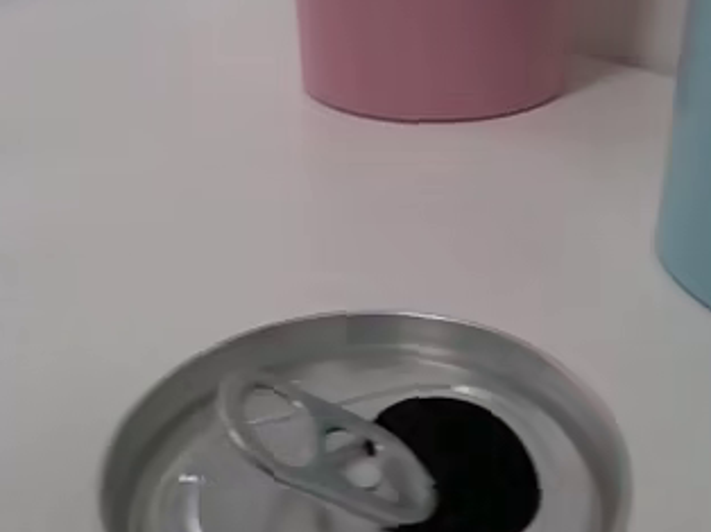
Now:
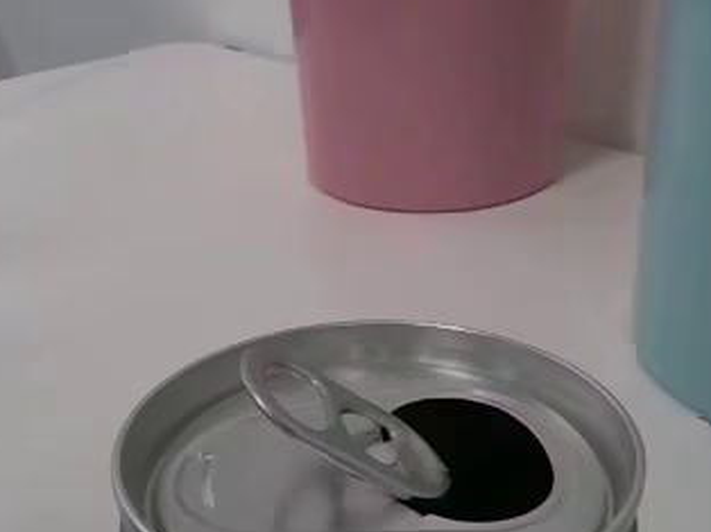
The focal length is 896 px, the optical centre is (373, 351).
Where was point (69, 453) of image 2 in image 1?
[53, 360]
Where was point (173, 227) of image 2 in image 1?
[159, 136]
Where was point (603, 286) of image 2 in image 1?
[621, 198]
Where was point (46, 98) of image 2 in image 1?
[19, 9]
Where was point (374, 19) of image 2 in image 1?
out of view
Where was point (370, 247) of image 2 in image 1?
[371, 157]
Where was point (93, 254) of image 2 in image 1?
[75, 162]
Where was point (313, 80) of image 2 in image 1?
out of view
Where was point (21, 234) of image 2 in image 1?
out of view
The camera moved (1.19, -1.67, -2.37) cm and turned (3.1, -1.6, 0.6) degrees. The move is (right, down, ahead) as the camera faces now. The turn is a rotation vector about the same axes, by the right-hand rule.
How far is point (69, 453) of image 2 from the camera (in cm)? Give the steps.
In image 1: (53, 360)
Lens distortion: small
Corrected for the turn = (53, 360) rotated by (-3.1, 1.6, -0.6) degrees = (81, 411)
Shift in y = 411 - 453 = -42 px
Pixels from centre = 411 - 351 = 60 px
Depth = (focal length × move down - pixels from centre × move ahead) / shift = (896 × (-1.67) - 60 × (-2.37)) / (-42) = (-1496.32 - (-142.2)) / (-42) = -1354.12 / (-42) = 32.2 cm
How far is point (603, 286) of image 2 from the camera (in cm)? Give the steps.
In image 1: (621, 198)
Lens distortion: small
Corrected for the turn = (621, 198) rotated by (-3.1, 1.6, -0.6) degrees = (645, 244)
Shift in x = 645 - 603 = 42 px
Pixels from centre = 645 - 373 = 272 px
Depth = (focal length × move right - pixels from centre × move ahead) / shift = (896 × 1.19 - 272 × (-2.37)) / 42 = (1066.24 - (-644.64)) / 42 = 1710.88 / 42 = 40.7 cm
